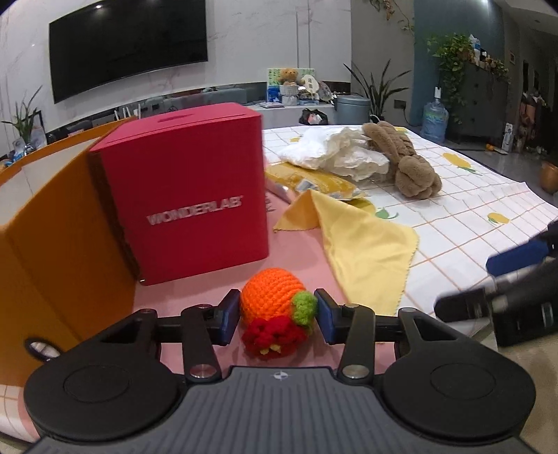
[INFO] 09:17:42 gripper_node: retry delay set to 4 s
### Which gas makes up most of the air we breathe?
Nitrogen

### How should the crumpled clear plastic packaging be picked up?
Pinch a raised fold gently and lift slowly, since it is light and can slip or tear.

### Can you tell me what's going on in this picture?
A black gripper is reaching toward a knitted ball on a table that also holds boxes, a yellow cloth, plastic packaging and a brown plush toy.

### Give me the range from the camera to the pink mat at [300, 251]. Use centimeters.
23.6 centimetres.

### Range to the red WONDERLAB box at [188, 196]? Use centimeters.
It's about 16.9 centimetres away.

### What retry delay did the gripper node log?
The logged retry delay was 4 s.

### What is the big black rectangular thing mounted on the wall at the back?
A television screen

